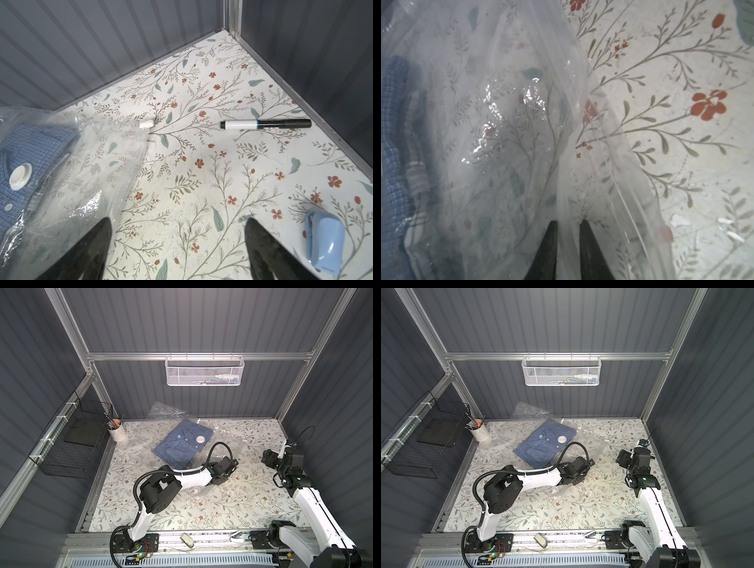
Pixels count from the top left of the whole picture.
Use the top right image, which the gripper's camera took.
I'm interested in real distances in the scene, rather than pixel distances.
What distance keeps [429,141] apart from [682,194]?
0.27 meters

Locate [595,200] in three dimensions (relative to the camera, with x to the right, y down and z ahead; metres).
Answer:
(0.021, 0.043, 0.120)

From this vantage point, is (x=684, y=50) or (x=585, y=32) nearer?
(x=684, y=50)

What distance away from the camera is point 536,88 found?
14.6cm

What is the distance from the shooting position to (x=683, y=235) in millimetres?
99

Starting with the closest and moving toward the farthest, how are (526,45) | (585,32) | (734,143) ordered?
1. (734,143)
2. (585,32)
3. (526,45)

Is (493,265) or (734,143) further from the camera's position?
(493,265)

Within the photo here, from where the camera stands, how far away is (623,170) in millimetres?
114

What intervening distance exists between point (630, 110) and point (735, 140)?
0.202 ft

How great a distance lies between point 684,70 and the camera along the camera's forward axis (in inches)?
4.14

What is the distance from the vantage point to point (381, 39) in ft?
0.88

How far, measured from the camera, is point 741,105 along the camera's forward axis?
0.09 m

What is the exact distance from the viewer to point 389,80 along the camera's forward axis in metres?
0.20

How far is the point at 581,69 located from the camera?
0.13m

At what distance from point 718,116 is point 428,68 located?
317 mm

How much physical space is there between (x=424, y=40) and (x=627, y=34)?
0.28m

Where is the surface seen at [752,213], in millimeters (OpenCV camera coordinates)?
(104, 39, 88)

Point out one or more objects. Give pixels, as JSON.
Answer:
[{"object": "large clear plastic vacuum bag", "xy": [501, 109]}]
